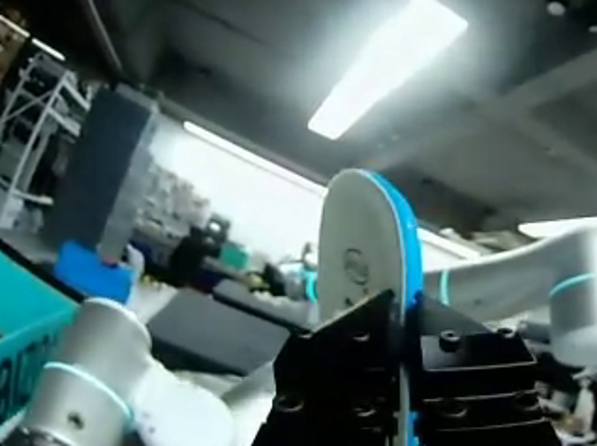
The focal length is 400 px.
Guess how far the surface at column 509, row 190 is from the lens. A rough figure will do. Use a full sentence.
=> The distance between the lens and the surface at column 509, row 190 is 12 feet.
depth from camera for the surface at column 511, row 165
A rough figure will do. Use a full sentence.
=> The surface at column 511, row 165 appears at a camera distance of 11 feet.
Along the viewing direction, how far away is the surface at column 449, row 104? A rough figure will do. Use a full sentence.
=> The surface at column 449, row 104 has a depth from the camera of 10 feet.
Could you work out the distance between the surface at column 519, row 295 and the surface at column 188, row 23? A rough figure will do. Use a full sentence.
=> Measured point to point, the surface at column 519, row 295 and the surface at column 188, row 23 are 12 feet apart.
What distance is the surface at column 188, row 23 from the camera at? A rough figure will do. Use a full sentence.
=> The distance from the camera to the surface at column 188, row 23 is 11 feet.
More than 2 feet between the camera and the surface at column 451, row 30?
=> yes
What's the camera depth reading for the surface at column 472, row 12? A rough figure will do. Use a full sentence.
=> As far as I can tell, the surface at column 472, row 12 is 6 feet from the camera.
